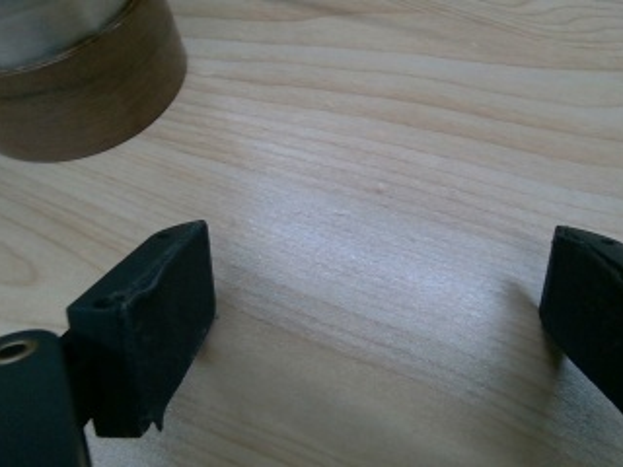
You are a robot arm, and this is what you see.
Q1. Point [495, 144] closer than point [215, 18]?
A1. yes

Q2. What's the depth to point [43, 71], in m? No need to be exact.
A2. 0.10 meters

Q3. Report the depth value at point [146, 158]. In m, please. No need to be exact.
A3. 0.13 meters

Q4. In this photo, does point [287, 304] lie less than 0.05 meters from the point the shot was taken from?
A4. no

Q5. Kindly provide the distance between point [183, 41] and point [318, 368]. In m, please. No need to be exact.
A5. 0.12 meters

